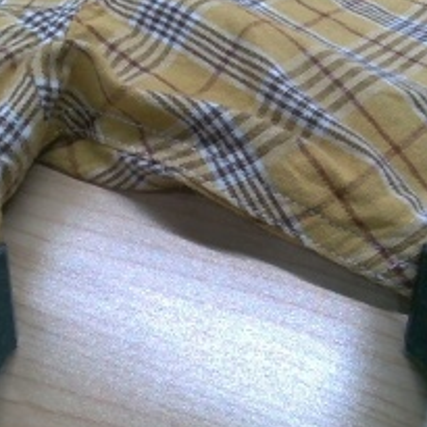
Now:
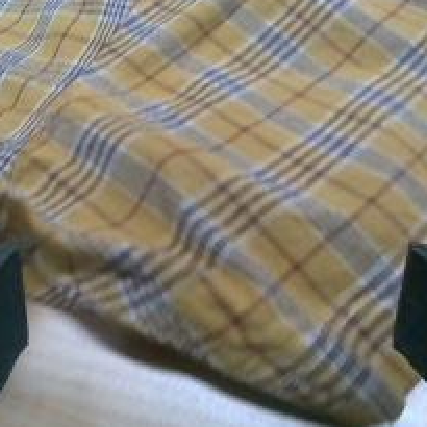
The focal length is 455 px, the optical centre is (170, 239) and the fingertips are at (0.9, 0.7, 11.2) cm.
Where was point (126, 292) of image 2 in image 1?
[210, 160]
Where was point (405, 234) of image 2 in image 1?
out of view
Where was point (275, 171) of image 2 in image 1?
[365, 54]
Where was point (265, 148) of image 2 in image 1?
[349, 34]
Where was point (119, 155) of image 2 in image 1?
[193, 22]
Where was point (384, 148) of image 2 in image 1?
out of view
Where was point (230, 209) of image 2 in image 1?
[323, 82]
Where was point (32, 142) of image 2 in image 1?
[87, 10]
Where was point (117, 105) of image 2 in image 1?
out of view
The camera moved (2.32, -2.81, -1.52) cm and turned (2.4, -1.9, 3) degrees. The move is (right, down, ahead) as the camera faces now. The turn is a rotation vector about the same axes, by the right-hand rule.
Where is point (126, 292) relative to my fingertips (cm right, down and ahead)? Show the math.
Same point in image 1: (210, 160)
Lens distortion: small
With the camera's turn undone = (210, 160) rotated by (-2.4, 1.9, -3) degrees = (221, 177)
Parallax in y = 177 − 292 = -115 px
Pixels from centre = 177 − 239 = -62 px
Depth = (focal length × move down − pixels from centre × move ahead) ÷ parallax = (455 × (-2.81) − (-62) × (-1.52)) ÷ (-115) = (-1278.55 − 94.24) ÷ (-115) = -1372.79 ÷ (-115) = 11.9 cm
Right of the camera = (x − centre x) × depth ÷ focal length = (126 − 170) × 11.9 ÷ 455 = -1.2 cm
Down from the camera = (y − centre y) × depth ÷ focal length = (292 − 239) × 11.9 ÷ 455 = 1.4 cm
From the fingertips = (right, down, depth) − fingertips = (-1.2, 1.4, 11.9) − (0.9, 0.7, 11.2) = (-2.1, 0.7, 0.7) cm
If I closed now, would that point be between the fingertips? maybe
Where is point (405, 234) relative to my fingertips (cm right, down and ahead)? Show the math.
Same point in image 1: out of view, so can't triangulate
Depth ≈ 12.9 cm
Right of the camera = (x − centre x) × depth ÷ focal length = (405 − 170) × 12.9 ÷ 455 = 6.7 cm
Down from the camera = (y − centre y) × depth ÷ focal length = (234 − 239) × 12.9 ÷ 455 = -0.1 cm
From the fingertips = (right, down, depth) − fingertips = (6.7, -0.1, 12.9) − (0.9, 0.7, 11.2) = (5.8, -0.8, 1.7) cm
If I closed now, would that point be between the fingertips? no
